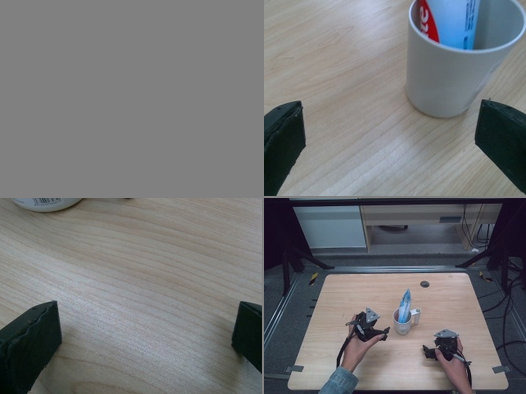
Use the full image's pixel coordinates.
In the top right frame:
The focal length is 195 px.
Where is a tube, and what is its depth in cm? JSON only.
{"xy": [449, 17], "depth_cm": 13.6}
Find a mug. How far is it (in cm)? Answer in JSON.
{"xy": [461, 57], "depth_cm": 11.9}
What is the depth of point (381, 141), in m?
0.190
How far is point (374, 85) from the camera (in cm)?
22.8
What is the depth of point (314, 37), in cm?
28.7
